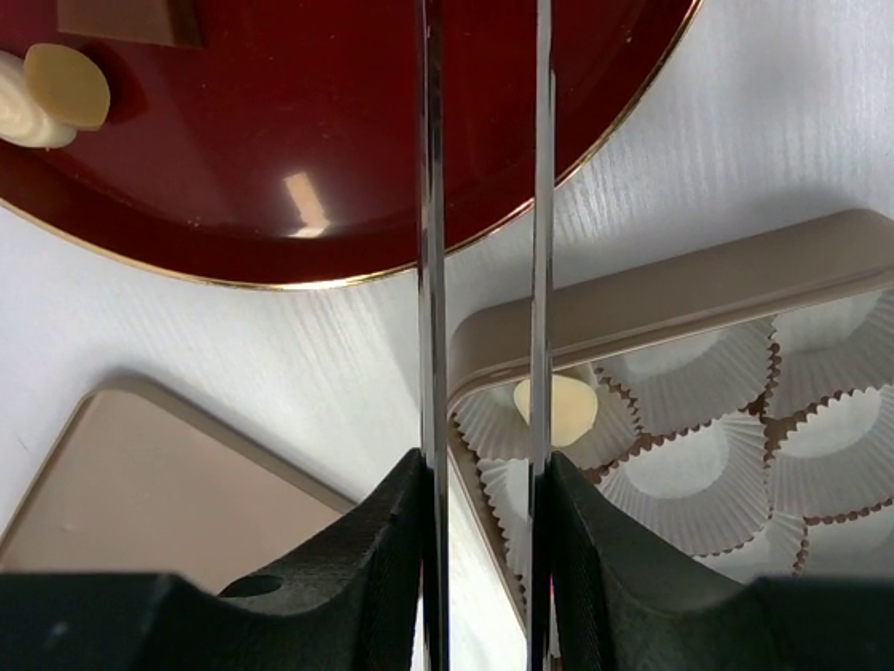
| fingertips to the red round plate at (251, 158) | 5.9 in |
